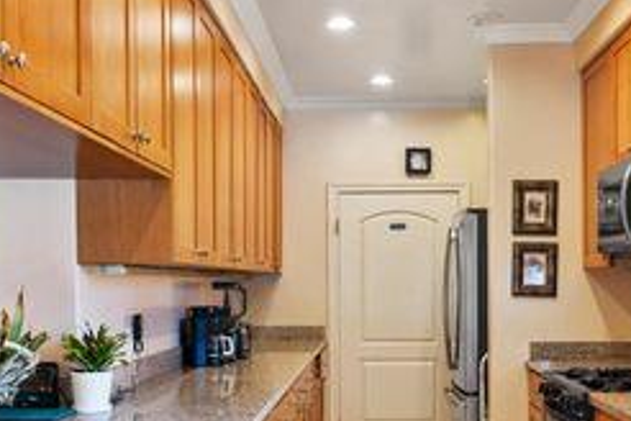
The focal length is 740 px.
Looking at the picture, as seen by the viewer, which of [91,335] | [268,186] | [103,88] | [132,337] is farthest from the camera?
[268,186]

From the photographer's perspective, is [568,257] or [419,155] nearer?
[568,257]

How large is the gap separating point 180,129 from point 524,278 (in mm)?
2131

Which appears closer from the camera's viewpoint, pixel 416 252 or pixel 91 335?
pixel 91 335

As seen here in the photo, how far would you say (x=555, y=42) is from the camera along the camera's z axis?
4130mm

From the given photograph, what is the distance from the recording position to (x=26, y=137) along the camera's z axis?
6.44 feet

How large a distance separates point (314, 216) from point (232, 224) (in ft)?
6.63

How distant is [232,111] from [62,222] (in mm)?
1346

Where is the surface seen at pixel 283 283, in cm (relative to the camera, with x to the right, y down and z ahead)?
(-23, 57, 563)

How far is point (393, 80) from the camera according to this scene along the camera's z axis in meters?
5.19

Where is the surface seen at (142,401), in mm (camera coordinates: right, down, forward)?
(-605, 679, 2610)

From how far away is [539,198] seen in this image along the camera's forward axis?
403 cm

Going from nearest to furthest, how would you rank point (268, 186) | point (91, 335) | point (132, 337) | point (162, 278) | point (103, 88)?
point (103, 88), point (91, 335), point (132, 337), point (162, 278), point (268, 186)

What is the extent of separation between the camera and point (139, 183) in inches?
106

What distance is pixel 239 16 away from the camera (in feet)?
12.8

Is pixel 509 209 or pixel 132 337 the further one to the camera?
pixel 509 209

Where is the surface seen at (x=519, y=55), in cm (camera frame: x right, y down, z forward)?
(114, -85, 414)

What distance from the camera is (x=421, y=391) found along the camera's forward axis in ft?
18.0

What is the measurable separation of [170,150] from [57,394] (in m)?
0.89

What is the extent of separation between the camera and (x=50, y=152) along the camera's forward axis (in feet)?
7.09

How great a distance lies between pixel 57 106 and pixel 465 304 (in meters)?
2.88

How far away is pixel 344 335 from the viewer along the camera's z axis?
18.3ft

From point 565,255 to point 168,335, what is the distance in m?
2.17
